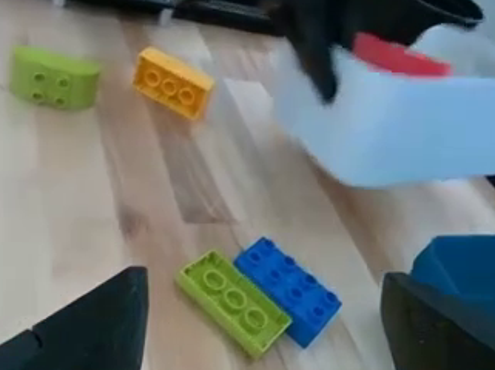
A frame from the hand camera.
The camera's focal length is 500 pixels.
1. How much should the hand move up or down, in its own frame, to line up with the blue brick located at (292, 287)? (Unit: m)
down: 0.094
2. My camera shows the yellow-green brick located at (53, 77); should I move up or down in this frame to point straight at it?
up
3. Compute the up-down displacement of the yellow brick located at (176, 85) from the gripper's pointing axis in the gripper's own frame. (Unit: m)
up: 0.002
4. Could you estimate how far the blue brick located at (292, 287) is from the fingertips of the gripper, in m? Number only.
0.190
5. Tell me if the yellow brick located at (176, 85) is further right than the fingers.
no
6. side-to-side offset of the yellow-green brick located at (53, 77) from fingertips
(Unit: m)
left: 0.128
